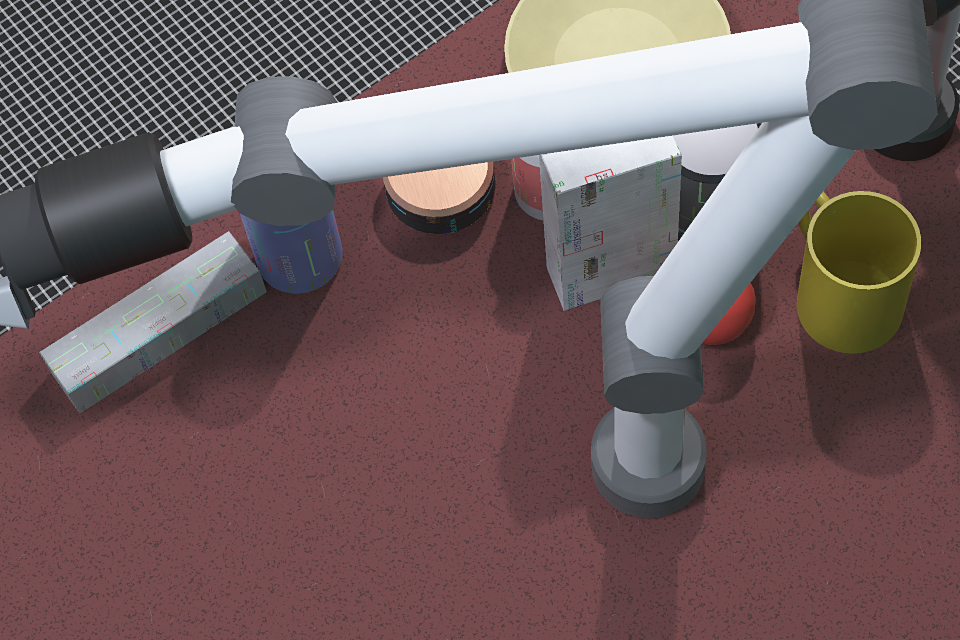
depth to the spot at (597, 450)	143 centimetres
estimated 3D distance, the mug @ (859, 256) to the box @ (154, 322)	52 centimetres
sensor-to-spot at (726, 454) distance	146 centimetres
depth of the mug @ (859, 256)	151 centimetres
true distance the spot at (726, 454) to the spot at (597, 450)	10 centimetres
